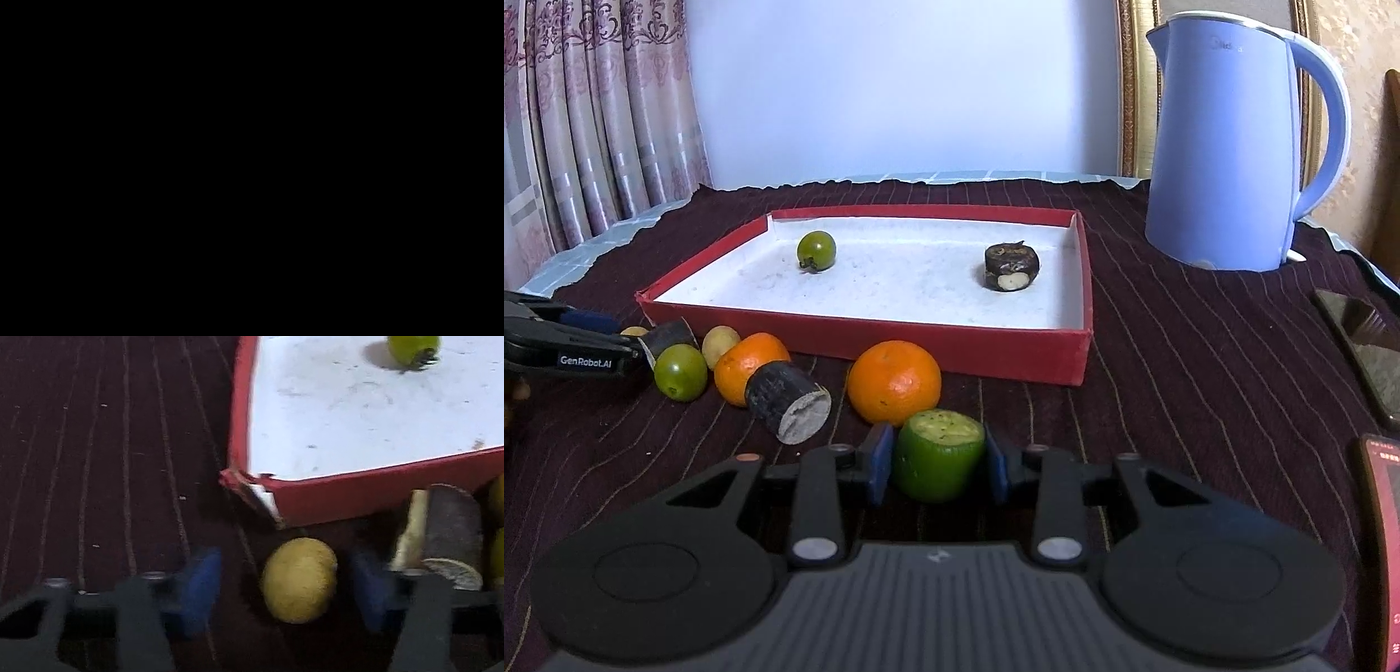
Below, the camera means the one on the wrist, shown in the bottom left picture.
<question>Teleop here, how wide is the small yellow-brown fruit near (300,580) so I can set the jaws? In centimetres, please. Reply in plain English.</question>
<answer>Width-wise, the small yellow-brown fruit near (300,580) comes in at 2.4 cm.</answer>
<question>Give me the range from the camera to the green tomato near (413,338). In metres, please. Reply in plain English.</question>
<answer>The green tomato near (413,338) lies at roughly 0.249 m from the camera.</answer>
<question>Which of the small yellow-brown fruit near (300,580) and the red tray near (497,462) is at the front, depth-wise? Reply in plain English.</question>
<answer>In the depth comparison of the small yellow-brown fruit near (300,580) and the red tray near (497,462), the closer one is the small yellow-brown fruit.</answer>
